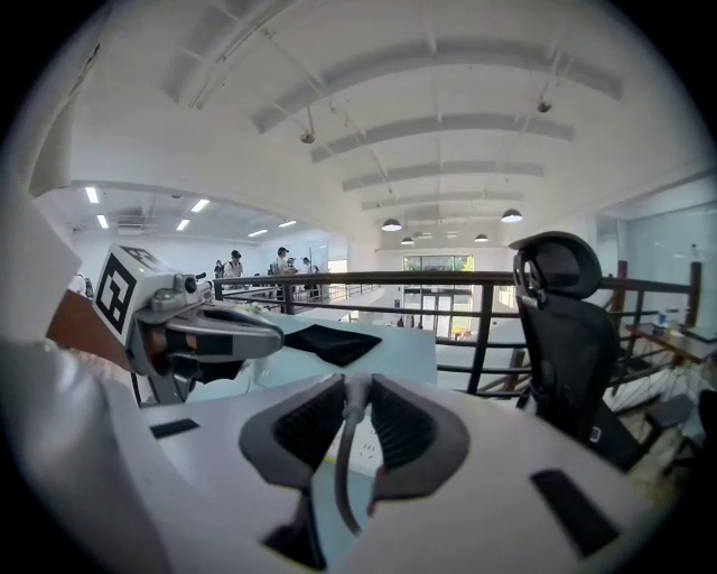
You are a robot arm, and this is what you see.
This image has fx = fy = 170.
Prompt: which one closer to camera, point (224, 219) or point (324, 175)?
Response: point (324, 175)

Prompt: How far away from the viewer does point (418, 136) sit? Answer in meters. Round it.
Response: about 2.6 m

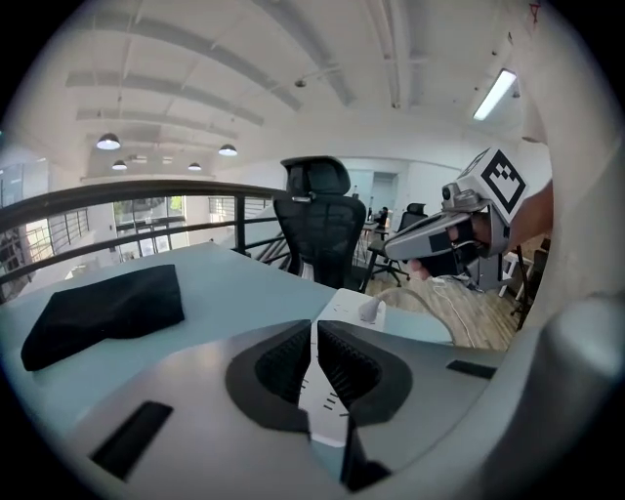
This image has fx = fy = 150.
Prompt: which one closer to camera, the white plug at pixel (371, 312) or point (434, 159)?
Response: the white plug at pixel (371, 312)

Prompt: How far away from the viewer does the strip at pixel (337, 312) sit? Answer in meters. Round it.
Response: about 0.2 m

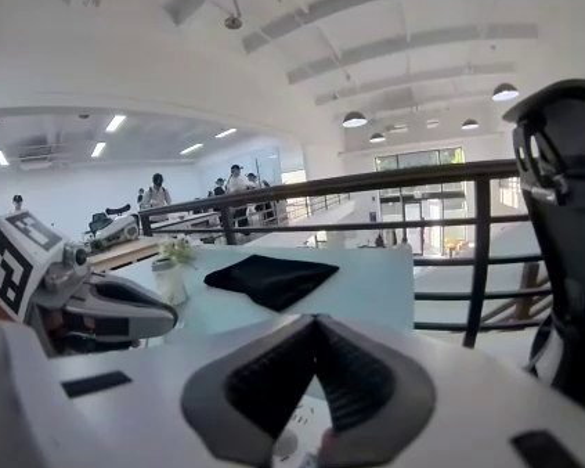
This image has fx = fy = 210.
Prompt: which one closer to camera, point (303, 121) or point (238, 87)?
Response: point (238, 87)

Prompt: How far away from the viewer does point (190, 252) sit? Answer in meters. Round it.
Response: about 0.9 m

